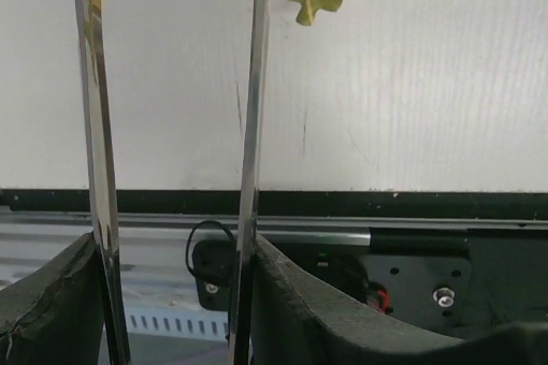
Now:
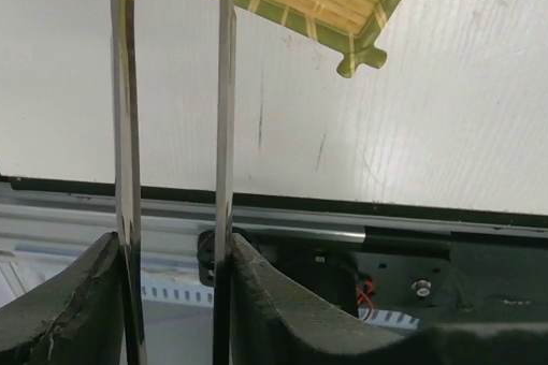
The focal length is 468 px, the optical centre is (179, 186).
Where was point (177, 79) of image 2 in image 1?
[153, 65]
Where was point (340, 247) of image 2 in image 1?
[344, 250]
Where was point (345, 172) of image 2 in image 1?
[333, 155]
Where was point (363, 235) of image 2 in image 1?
[368, 236]
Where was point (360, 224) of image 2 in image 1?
[364, 226]
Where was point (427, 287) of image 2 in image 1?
[450, 295]
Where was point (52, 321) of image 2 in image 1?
on the gripper
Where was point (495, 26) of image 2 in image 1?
out of view
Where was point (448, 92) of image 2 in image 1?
[425, 51]
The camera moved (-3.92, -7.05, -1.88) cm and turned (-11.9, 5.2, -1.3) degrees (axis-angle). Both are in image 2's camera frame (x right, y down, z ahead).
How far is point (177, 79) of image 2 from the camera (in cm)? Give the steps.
Match in image 1: (153, 65)
Lens distortion: small
Corrected for the turn = (153, 65) rotated by (11.9, -5.2, 1.3) degrees = (110, -49)
Shift in y = -49 - 79 = -128 px
Pixels from centre = -49 - 186 = -235 px
Depth = (focal length * move down - pixels from centre * move ahead) / shift = (468 * (-7.05) - (-235) * (-1.88)) / (-128) = (-3299.4 - 441.8) / (-128) = -3741.2 / (-128) = 29.2 cm
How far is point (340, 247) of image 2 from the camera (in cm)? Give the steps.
Match in image 1: (344, 250)
Lens distortion: small
Corrected for the turn = (344, 250) rotated by (11.9, -5.2, 1.3) degrees = (296, 155)
Shift in y = 155 - 247 = -92 px
Pixels from centre = 155 - 186 = -31 px
Depth = (focal length * move down - pixels from centre * move ahead) / shift = (468 * (-7.05) - (-31) * (-1.88)) / (-92) = (-3299.4 - 58.28) / (-92) = -3357.68 / (-92) = 36.5 cm
